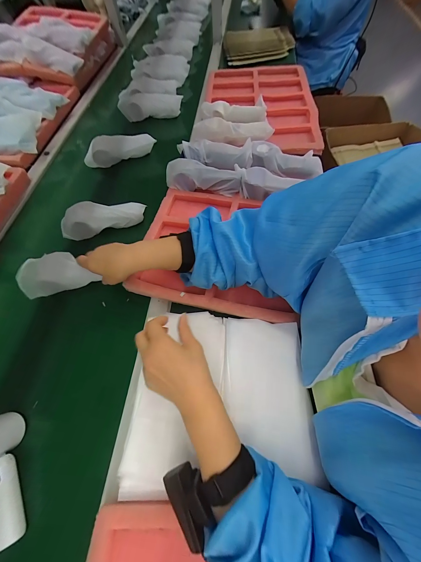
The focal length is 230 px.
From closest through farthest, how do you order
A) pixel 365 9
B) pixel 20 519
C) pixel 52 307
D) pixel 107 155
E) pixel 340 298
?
1. pixel 340 298
2. pixel 20 519
3. pixel 52 307
4. pixel 107 155
5. pixel 365 9

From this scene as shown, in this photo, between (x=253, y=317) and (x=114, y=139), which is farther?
(x=114, y=139)

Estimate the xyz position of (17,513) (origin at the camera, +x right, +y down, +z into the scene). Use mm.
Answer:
(-255, 306, 298)

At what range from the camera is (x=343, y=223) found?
0.741 ft

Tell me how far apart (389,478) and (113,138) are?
78.1 centimetres

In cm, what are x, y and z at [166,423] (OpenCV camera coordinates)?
(-6.5, 20.8, 33.1)

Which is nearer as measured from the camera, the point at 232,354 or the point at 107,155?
the point at 232,354

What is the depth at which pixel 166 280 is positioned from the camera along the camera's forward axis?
438 millimetres

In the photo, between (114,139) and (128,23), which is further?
(128,23)

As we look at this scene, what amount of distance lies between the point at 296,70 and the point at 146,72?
0.509 meters

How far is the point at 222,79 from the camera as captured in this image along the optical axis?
2.548 feet

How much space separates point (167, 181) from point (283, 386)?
48.9cm

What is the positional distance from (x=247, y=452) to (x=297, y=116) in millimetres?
825

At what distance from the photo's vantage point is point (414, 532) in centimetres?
14.0

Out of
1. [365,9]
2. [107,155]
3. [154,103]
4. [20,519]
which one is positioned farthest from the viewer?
[365,9]

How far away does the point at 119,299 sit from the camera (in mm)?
472

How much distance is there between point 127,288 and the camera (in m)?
0.435

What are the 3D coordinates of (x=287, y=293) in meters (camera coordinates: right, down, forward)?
(0.108, 0.018, 0.316)

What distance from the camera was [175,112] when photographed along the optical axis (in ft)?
2.365

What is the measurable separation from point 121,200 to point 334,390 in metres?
0.728

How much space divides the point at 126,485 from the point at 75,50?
117.2 cm

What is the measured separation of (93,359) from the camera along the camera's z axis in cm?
45.7

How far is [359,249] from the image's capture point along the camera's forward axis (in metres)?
0.202
